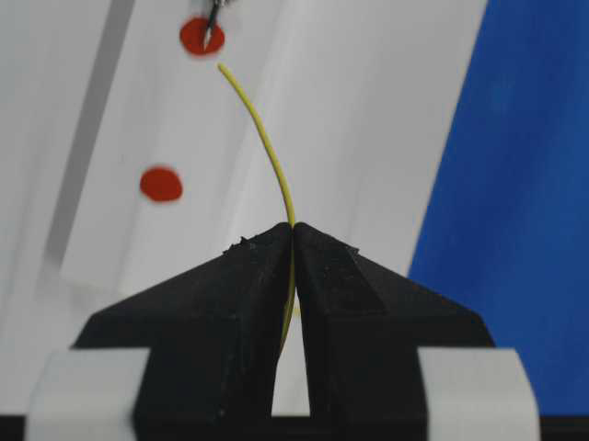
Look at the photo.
Compare pixel <28, 143> with pixel <348, 315>: which one is closer to the camera?
Pixel <348, 315>

Compare pixel <457, 248> with pixel <167, 398>: which one is closer to the camera?
Pixel <167, 398>

Compare pixel <240, 121> with pixel <188, 379>: which one is closer to the camera?
Pixel <188, 379>

What depth would a depth sensor at the camera report for pixel <30, 166>, in centimeters?
Around 24.0 cm

